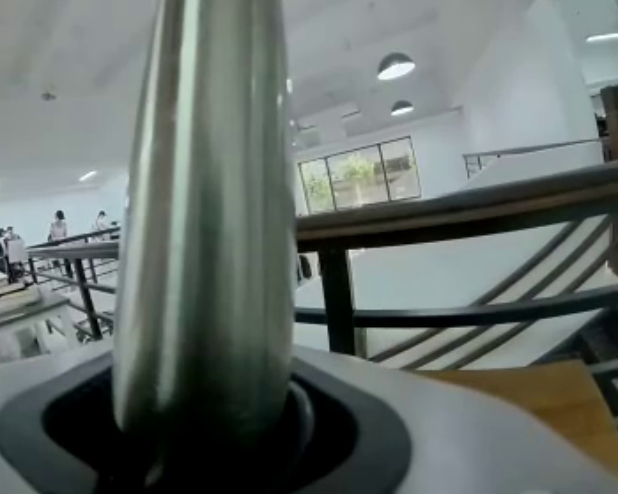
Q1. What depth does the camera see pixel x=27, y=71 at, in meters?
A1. 1.73

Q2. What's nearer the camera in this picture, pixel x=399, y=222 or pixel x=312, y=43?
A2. pixel x=399, y=222

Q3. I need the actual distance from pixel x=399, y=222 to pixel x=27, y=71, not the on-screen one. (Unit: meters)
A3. 4.49

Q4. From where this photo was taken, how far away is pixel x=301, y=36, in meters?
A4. 3.54

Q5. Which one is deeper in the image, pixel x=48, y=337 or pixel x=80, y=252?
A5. pixel x=48, y=337

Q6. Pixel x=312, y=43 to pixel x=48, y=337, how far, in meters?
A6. 5.43

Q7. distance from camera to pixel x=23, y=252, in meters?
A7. 1.26

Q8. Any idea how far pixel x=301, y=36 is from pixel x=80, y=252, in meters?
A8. 4.33

